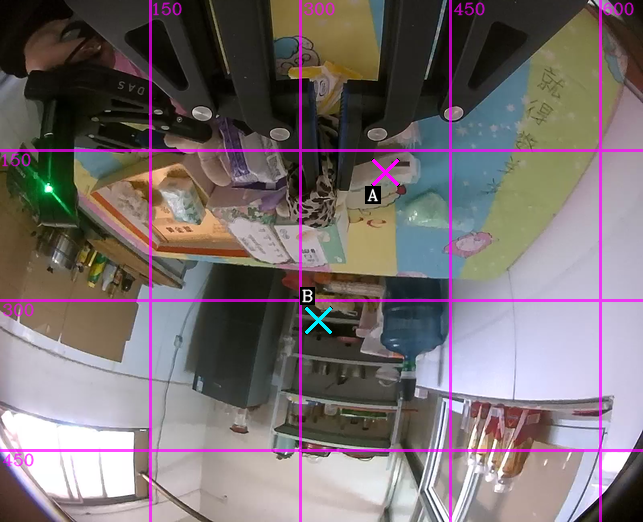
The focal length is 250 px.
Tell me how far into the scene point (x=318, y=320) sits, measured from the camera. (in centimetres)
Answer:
205 cm
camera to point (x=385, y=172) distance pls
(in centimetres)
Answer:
18 cm
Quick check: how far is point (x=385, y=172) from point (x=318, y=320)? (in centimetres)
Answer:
200 cm
